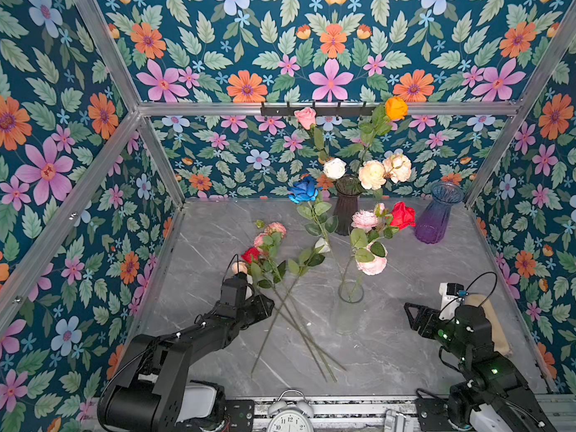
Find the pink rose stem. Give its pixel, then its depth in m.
(306, 117), 0.845 m
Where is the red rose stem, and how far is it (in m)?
(403, 216), 0.595 m
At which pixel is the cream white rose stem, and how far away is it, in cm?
(315, 254), 102.7 cm
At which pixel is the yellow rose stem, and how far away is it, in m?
(396, 107), 0.861 m
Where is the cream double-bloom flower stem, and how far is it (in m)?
(373, 174), 0.776 m
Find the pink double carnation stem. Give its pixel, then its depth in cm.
(370, 255), 64.0 cm
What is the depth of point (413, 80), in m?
0.90
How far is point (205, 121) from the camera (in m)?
0.99
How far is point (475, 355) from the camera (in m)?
0.60
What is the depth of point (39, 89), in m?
0.63
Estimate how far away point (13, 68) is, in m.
0.58
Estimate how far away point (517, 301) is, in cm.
99.7
